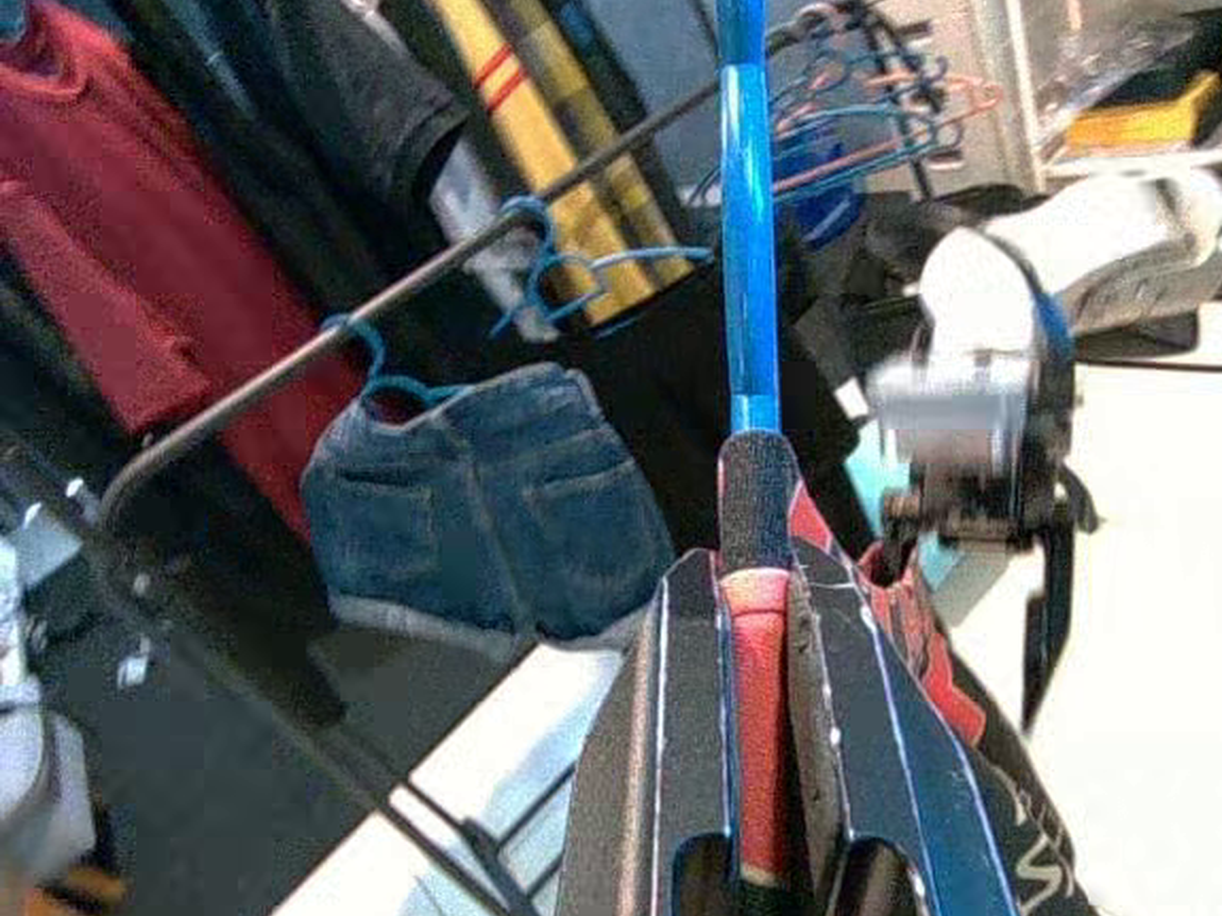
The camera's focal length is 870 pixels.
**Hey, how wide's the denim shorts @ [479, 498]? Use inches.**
13.6 in

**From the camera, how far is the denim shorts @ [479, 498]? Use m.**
0.837 m

